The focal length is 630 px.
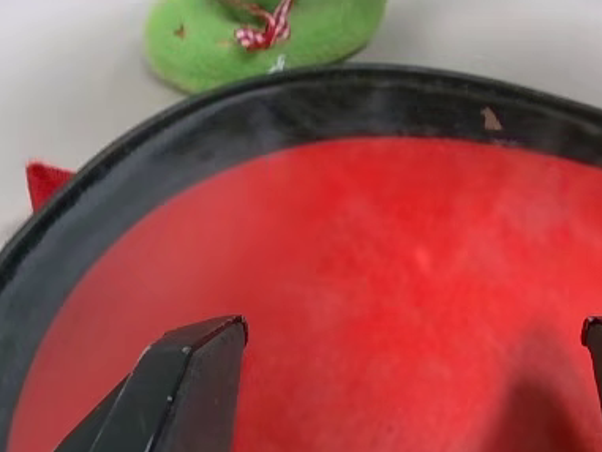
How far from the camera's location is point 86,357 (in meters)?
0.117

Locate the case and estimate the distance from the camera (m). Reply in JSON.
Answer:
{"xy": [400, 376], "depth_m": 0.112}

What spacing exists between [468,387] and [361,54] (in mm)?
141

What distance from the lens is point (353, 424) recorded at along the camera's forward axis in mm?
106

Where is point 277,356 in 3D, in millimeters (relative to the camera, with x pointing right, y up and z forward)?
(-4, -25, 117)

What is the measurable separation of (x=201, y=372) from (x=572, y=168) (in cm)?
11.0

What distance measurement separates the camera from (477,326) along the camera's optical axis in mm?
118

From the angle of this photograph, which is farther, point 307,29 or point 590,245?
point 307,29

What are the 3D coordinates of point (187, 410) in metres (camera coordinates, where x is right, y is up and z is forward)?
(-0.013, -0.021, 0.071)

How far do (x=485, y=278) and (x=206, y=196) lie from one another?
2.60 inches

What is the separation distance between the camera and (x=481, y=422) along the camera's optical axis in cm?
10.4

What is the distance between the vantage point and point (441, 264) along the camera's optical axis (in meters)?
0.130

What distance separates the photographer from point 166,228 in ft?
0.466

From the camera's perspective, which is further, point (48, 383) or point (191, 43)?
point (191, 43)

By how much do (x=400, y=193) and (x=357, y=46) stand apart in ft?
0.289

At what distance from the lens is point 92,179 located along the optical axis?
14.2 cm

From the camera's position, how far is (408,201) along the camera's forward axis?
0.475 feet

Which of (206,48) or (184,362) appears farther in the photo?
(206,48)
